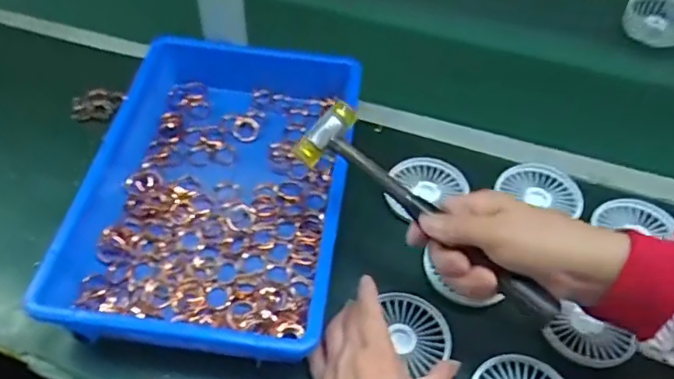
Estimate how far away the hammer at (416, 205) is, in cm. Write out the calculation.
Opposite edges: (328, 109), (554, 319)
Physical size across the line of sight ~ 23.4 cm
Apparent size = sqrt((554 - 328)**2 + (319 - 109)**2) = 309 px
Focal length ~ 550 px
Distance = focal length * physical size / apparent size = 550 * 23.4 / 309 = 41.7 cm
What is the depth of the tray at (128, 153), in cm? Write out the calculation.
Opposite edges: (216, 43), (167, 347)
Physical size across the line of sight ~ 31.2 cm
Apparent size = sqrt((216 - 167)**2 + (347 - 43)**2) = 308 px
Distance = focal length * physical size / apparent size = 550 * 31.2 / 308 = 55.7 cm
